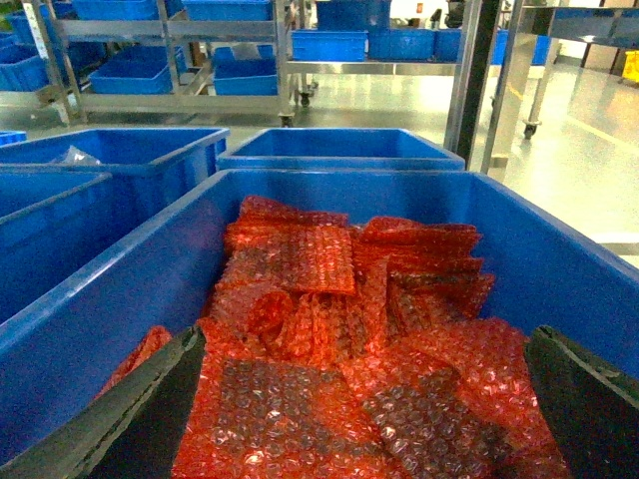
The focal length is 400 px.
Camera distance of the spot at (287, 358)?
~0.299 metres.

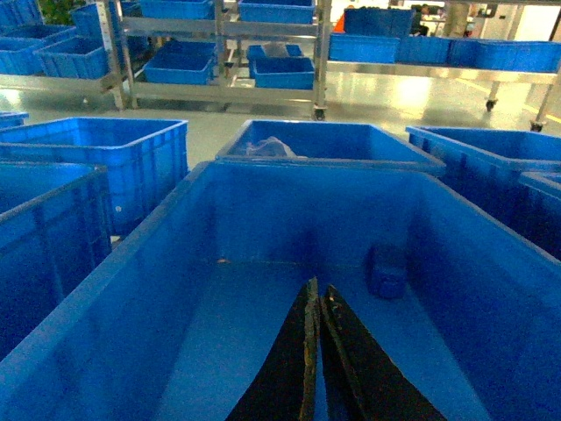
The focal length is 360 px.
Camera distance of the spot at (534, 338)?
~0.264 metres.

